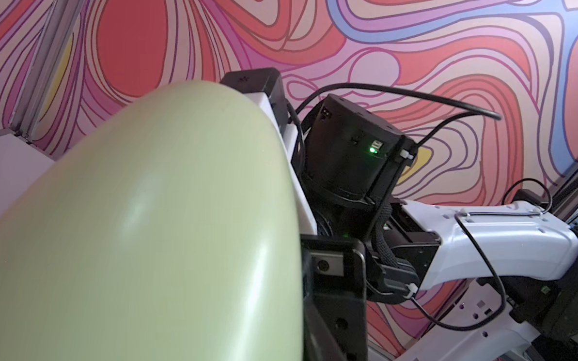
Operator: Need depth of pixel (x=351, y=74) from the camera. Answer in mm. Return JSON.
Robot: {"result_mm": 631}
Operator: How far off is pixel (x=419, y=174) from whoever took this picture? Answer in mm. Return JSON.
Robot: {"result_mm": 705}
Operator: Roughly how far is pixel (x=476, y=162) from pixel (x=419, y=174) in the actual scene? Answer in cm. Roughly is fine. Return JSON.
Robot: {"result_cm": 11}
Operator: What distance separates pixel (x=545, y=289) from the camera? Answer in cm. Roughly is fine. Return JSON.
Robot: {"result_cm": 39}
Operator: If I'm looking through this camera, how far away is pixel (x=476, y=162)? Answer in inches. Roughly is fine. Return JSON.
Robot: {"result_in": 27}
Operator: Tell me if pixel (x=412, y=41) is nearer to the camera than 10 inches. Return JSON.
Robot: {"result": false}
